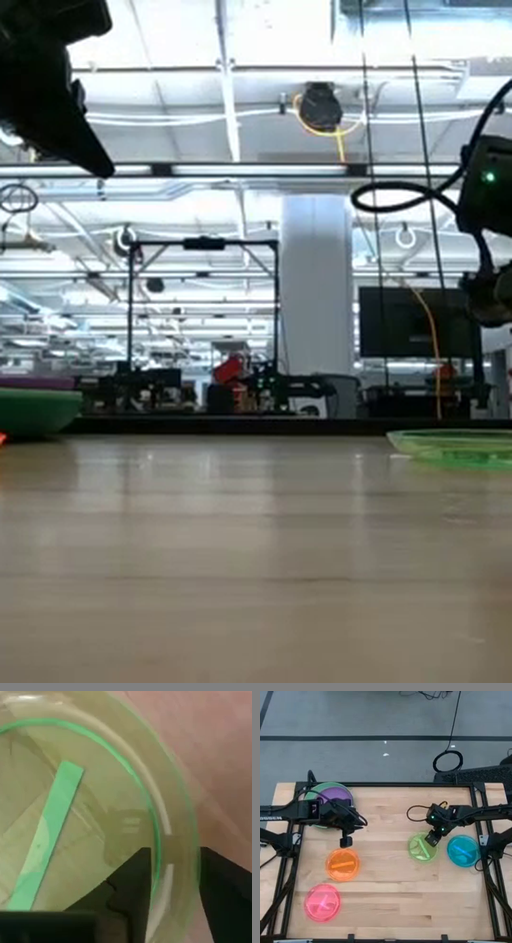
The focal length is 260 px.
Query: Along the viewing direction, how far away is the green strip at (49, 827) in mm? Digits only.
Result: 137
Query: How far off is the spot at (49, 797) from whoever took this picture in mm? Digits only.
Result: 135
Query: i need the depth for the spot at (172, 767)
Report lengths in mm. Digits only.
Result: 114
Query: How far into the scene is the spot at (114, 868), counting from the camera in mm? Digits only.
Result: 129
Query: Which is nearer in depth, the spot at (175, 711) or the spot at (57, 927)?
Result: spot at (57, 927)
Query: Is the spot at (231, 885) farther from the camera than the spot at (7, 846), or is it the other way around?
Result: spot at (7, 846)
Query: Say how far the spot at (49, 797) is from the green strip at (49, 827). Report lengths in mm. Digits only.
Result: 15
